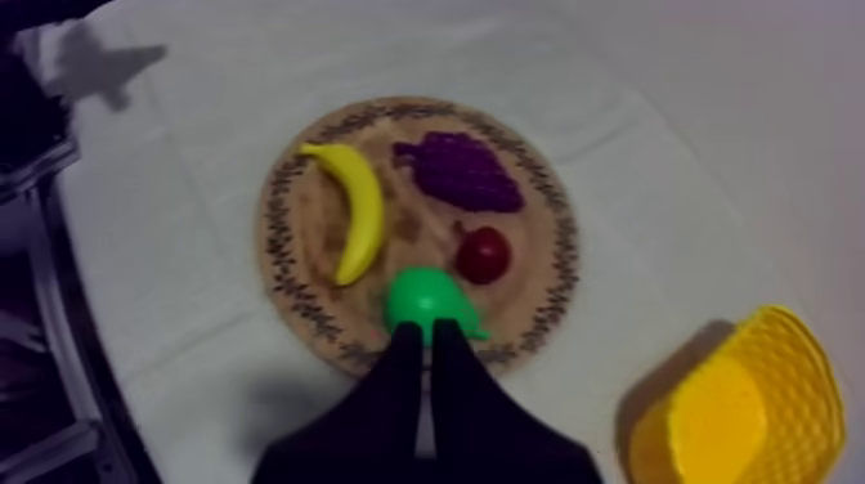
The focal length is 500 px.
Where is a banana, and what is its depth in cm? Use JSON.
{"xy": [344, 161], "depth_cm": 44.6}
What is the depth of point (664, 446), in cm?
33.1
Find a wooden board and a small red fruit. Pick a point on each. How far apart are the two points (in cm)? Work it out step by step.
Wooden board: at (331, 313), depth ≈ 40.9 cm
Small red fruit: at (484, 247), depth ≈ 42.2 cm
Difference in the image plane ≈ 13.9 cm
Depth difference = 42.2 - 40.9 = 1.3 cm
Total distance = √(difference in the image plane² + depth difference²) = √(13.9² + 1.3²) = 14.0 cm
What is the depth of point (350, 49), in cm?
54.2
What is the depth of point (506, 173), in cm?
46.9
